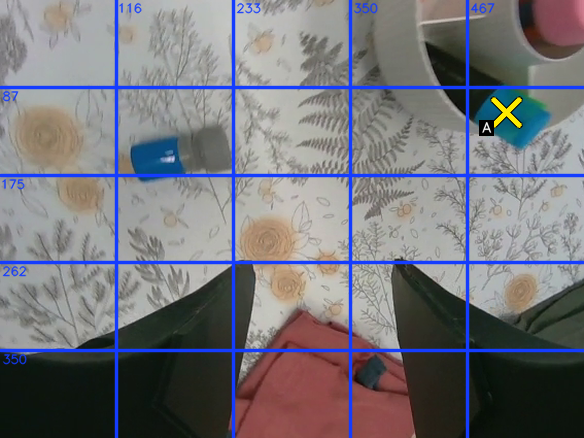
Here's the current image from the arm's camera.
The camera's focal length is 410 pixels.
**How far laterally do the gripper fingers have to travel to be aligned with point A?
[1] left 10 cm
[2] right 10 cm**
[2] right 10 cm

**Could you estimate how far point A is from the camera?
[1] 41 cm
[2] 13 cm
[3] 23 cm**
[3] 23 cm

